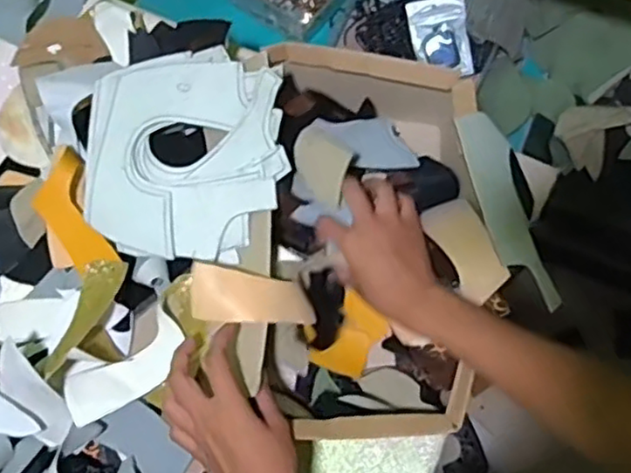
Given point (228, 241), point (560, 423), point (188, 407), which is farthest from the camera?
point (228, 241)

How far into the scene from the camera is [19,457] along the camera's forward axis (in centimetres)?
57.6

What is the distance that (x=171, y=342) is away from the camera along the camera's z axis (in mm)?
592

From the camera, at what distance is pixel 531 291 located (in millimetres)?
1521

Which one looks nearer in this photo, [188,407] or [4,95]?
[188,407]

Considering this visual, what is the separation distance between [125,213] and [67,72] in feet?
0.554

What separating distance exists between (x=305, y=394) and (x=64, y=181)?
0.310 metres

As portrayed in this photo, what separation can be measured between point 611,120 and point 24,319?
0.732 m

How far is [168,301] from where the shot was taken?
615mm

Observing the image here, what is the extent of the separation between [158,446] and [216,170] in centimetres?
25.9

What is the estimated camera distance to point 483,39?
2.727 feet

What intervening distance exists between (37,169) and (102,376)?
25.4cm

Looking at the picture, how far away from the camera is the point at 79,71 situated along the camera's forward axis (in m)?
0.668

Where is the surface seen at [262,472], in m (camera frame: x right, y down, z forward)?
(-0.039, 0.171, 0.478)

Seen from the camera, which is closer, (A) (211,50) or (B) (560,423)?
(B) (560,423)

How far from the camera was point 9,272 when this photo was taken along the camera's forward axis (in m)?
0.658

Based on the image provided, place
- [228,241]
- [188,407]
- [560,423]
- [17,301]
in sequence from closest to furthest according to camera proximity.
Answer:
[560,423] → [188,407] → [228,241] → [17,301]

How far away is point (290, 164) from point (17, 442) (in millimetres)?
346

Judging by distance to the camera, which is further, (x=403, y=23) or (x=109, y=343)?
(x=403, y=23)

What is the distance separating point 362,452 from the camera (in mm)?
630

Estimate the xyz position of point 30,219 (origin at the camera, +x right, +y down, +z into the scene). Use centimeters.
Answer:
(-28.7, -1.7, 66.4)

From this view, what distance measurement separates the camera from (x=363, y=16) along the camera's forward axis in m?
0.874

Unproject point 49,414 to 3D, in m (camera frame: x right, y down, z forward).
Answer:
(-0.233, 0.156, 0.577)
